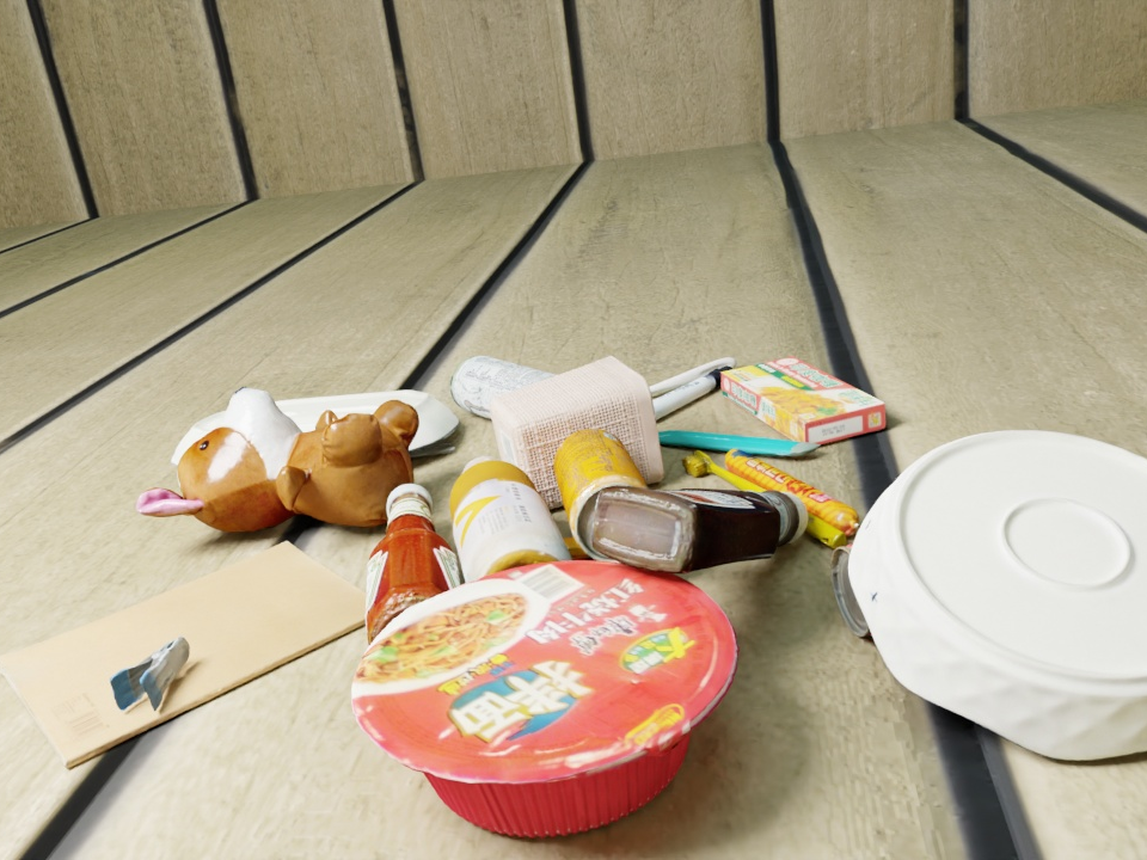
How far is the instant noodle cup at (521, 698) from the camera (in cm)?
55.9
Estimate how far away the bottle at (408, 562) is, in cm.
73.2
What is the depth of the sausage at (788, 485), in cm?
80.2
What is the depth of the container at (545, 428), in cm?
87.0
